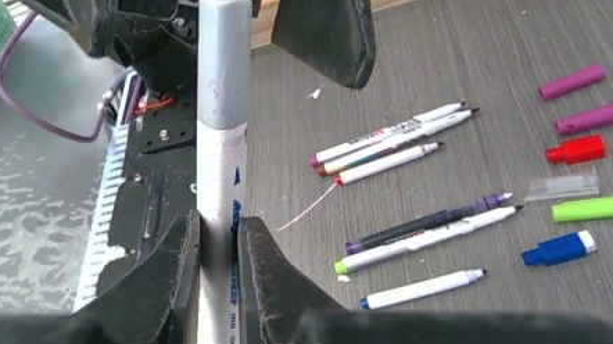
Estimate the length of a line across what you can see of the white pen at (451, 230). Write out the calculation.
Actual size ≈ 13.2 cm
Endpoints: (336, 269), (520, 207)
Size in the image = sqrt((520 - 336)^2 + (269 - 207)^2) = 194 px
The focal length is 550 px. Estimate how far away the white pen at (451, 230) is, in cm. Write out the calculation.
Depth = focal length * actual size / size in the image = 550 * 13.2 / 194 = 37.4 cm
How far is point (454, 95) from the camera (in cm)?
44.6
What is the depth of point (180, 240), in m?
0.117
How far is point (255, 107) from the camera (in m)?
0.545
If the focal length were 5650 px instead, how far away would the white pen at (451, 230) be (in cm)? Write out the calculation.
Depth = focal length * actual size / size in the image = 5650 * 13.2 / 194 = 384.4 cm
